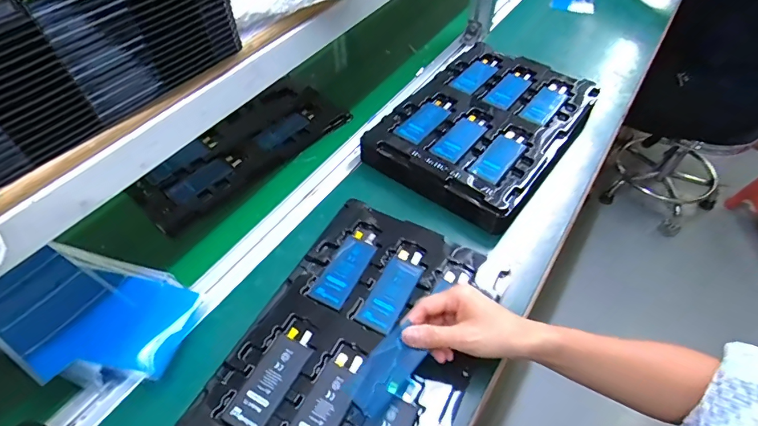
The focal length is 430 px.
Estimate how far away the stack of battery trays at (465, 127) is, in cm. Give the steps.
Opposite edges: (403, 100), (544, 180)
True size ~ 25.1 cm
Size in the image = sqrt((544 - 403)**2 + (180 - 100)**2) = 162 px
Distance from the camera = focal length * true size / size in the image = 430 * 25.1 / 162 = 66.6 cm
